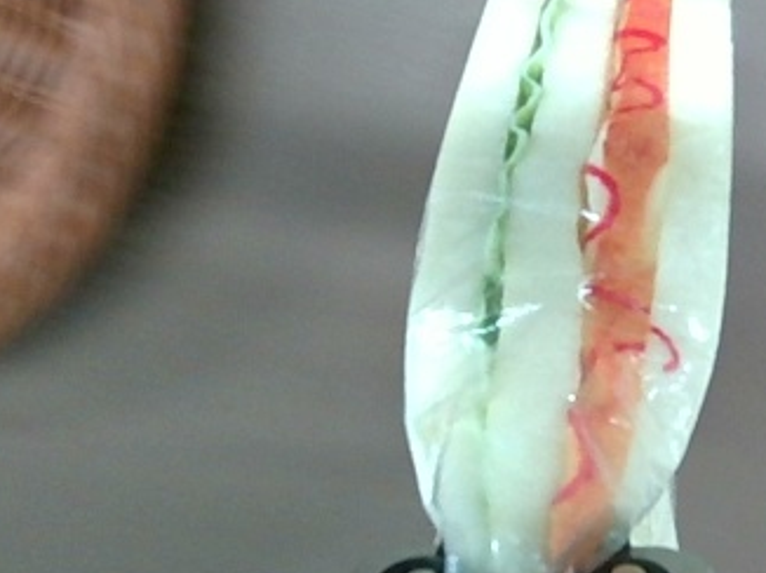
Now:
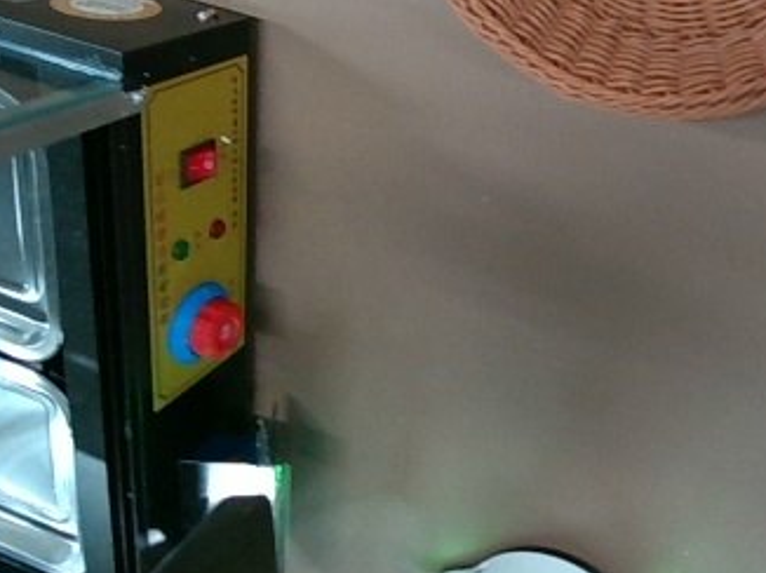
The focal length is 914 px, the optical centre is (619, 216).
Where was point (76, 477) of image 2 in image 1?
out of view
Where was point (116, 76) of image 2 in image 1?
out of view
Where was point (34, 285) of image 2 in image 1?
out of view
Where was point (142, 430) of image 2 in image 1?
out of view
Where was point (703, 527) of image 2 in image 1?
out of view
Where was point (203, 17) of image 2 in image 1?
out of view
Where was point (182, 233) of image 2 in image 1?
out of view
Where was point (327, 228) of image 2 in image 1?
out of view
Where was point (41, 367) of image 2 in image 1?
out of view
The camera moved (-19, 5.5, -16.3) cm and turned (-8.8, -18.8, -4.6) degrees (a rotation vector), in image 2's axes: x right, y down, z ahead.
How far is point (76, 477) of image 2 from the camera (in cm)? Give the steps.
In image 1: out of view, so can't triangulate
Estimated depth ≈ 63.6 cm
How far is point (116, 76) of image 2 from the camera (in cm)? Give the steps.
In image 1: out of view, so can't triangulate
Estimated depth ≈ 49.7 cm
